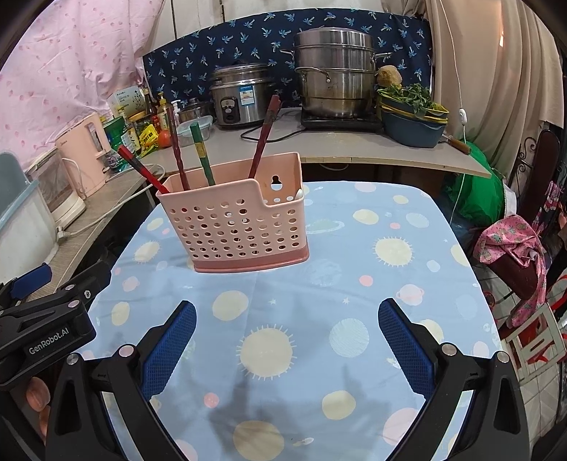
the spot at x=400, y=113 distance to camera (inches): 20.6
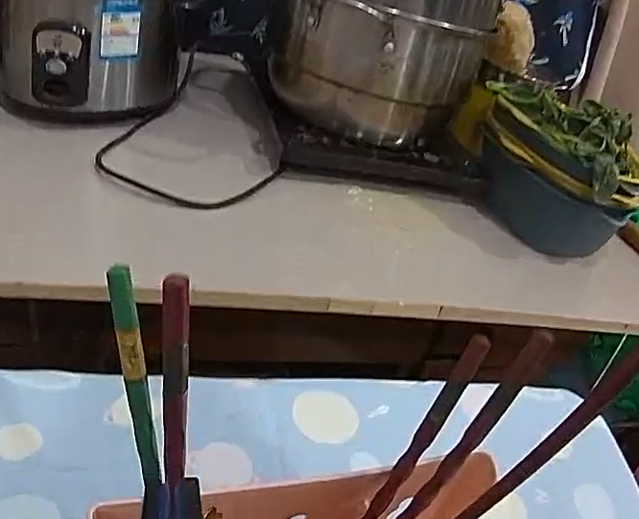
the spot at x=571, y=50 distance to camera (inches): 37.4
